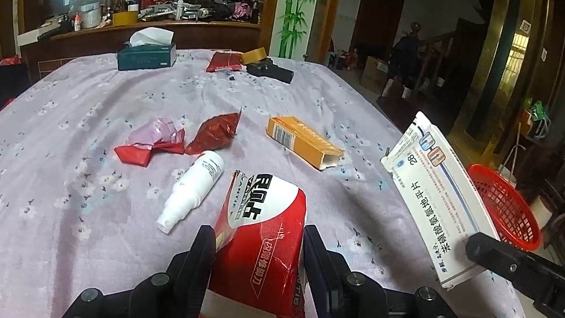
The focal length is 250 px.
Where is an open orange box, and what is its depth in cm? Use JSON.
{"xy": [303, 141], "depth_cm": 29.8}
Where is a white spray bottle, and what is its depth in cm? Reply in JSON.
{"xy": [191, 196], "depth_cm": 21.5}
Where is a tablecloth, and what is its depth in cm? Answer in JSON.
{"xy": [61, 150], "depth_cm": 25.7}
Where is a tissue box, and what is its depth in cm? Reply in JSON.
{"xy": [147, 56], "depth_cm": 52.2}
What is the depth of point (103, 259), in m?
0.165
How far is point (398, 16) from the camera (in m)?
3.699
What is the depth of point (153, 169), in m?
0.264
